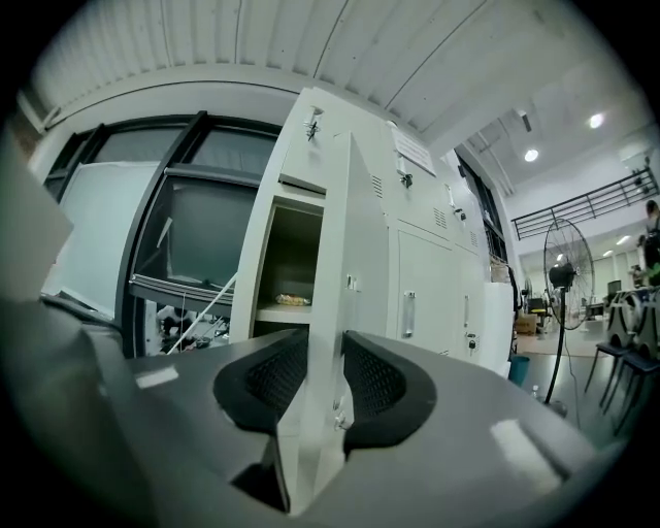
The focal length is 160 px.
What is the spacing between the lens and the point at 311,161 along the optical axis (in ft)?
0.949

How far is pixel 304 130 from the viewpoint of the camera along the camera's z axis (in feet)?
0.979

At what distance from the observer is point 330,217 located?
12.1cm

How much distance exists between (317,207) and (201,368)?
0.988 feet

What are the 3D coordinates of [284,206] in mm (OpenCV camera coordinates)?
(-92, -106, 296)

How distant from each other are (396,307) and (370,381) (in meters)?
0.280

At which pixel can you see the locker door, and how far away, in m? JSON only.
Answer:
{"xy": [344, 237], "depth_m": 0.117}

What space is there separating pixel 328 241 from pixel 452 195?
28.59 inches

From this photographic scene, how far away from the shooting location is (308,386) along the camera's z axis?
0.324ft

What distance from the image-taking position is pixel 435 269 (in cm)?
39.6

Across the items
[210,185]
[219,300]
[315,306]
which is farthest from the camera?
[210,185]

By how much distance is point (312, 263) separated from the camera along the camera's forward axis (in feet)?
2.282

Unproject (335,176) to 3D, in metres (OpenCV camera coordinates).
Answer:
(0.005, -0.074, 0.129)

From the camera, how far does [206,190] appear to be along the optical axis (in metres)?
0.902

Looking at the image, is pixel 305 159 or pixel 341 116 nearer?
pixel 305 159

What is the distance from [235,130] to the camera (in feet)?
3.616

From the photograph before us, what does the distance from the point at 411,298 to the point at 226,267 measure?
44.95 inches

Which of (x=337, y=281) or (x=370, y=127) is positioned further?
(x=370, y=127)

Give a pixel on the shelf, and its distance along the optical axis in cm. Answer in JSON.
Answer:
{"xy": [265, 312], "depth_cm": 25.9}
